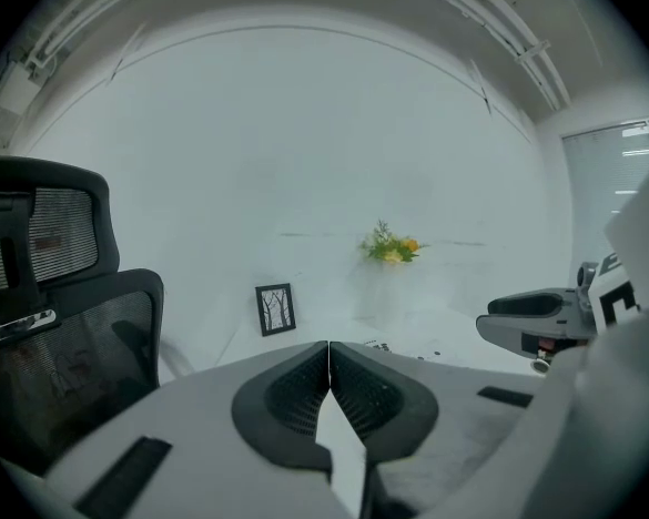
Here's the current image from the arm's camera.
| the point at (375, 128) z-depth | 543 mm |
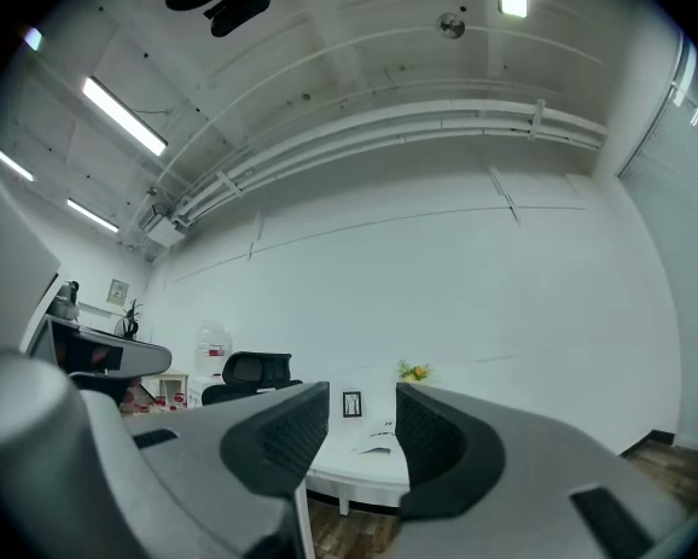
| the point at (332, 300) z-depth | 1354 mm |
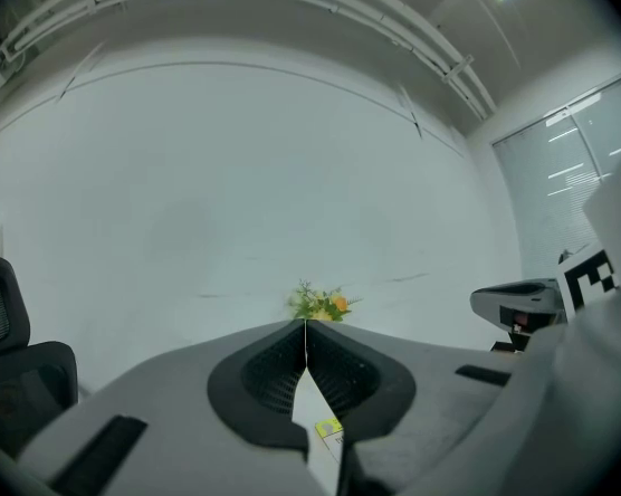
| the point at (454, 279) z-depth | 887 mm |
